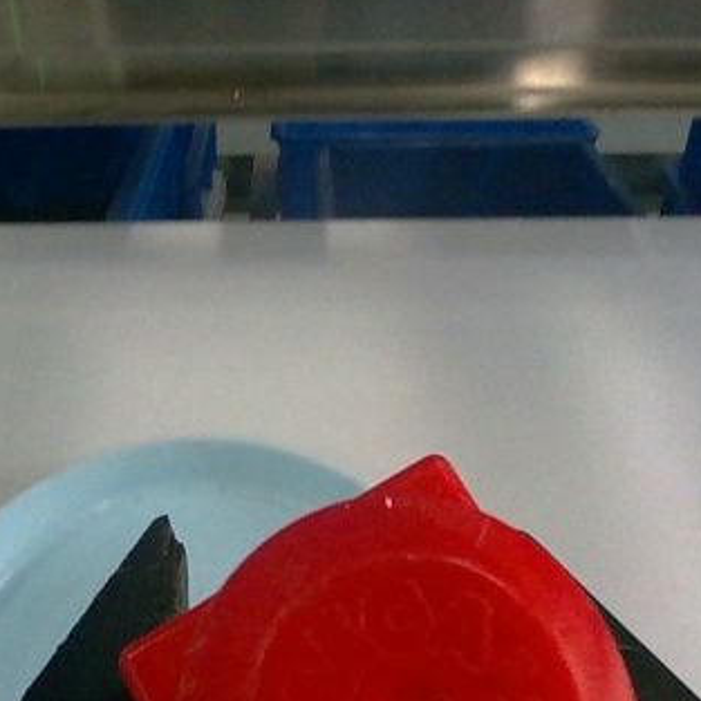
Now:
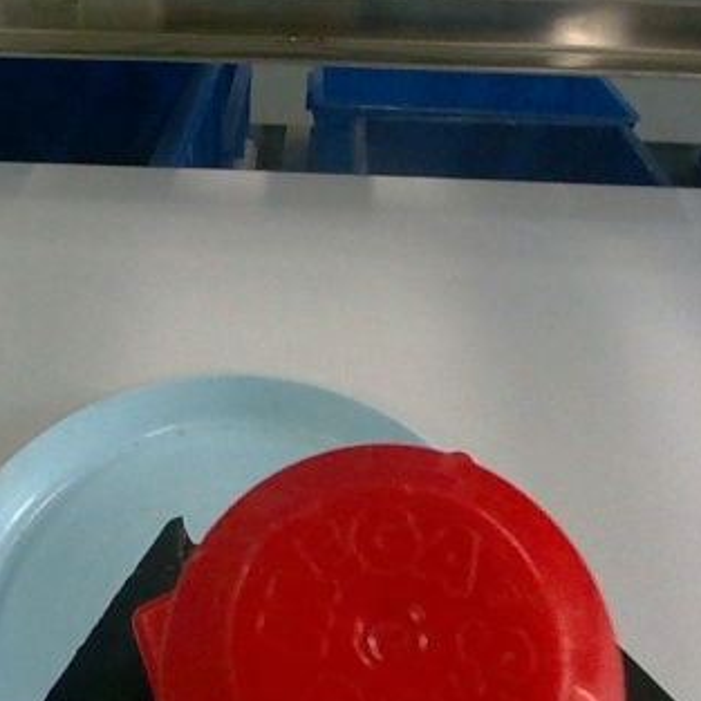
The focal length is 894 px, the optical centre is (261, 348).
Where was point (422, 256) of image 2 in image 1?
[378, 302]
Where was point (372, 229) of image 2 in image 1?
[328, 276]
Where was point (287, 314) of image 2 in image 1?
[245, 369]
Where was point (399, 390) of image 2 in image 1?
[358, 443]
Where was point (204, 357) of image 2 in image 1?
[162, 418]
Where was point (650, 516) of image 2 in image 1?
[610, 560]
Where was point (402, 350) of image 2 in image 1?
[359, 401]
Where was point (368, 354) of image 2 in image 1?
[326, 407]
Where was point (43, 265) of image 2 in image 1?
[0, 330]
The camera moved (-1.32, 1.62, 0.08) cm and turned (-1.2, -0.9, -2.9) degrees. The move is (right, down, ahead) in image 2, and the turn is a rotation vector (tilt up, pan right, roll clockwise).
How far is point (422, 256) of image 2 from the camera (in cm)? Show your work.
In image 1: (378, 302)
Lens distortion: small
Without the rotation = (378, 302) rotated by (1.2, 0.9, 2.9) degrees = (395, 289)
Parallax in y = 289 - 256 = 33 px
Pixels from centre = 289 - 348 = -59 px
Depth = (focal length * move down - pixels from centre * move ahead) / parallax = (894 * 1.62 - (-59) * 0.08) / 33 = (1448.28 - (-4.72)) / 33 = 1453 / 33 = 44.0 cm
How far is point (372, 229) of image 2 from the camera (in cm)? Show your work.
In image 1: (328, 276)
Lens distortion: small
Without the rotation = (328, 276) rotated by (1.2, 0.9, 2.9) degrees = (346, 261)
Parallax in y = 261 - 229 = 32 px
Pixels from centre = 261 - 348 = -87 px
Depth = (focal length * move down - pixels from centre * move ahead) / parallax = (894 * 1.62 - (-87) * 0.08) / 32 = (1448.28 - (-6.96)) / 32 = 1455.24 / 32 = 45.5 cm
